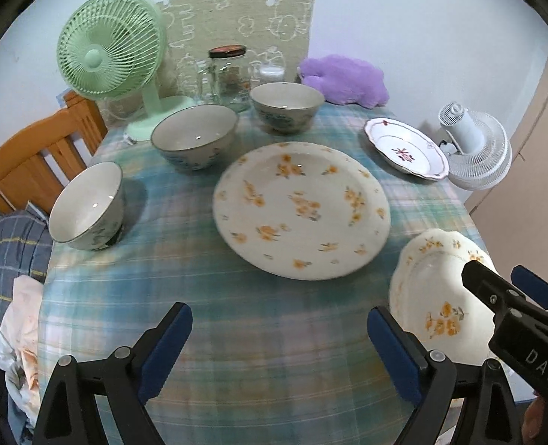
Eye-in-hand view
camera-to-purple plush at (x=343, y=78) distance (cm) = 42.7
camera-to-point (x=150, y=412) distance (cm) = 14.1
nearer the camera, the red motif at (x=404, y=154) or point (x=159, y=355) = point (x=159, y=355)
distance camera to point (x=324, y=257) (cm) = 21.2
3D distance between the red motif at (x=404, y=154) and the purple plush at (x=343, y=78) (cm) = 22.2
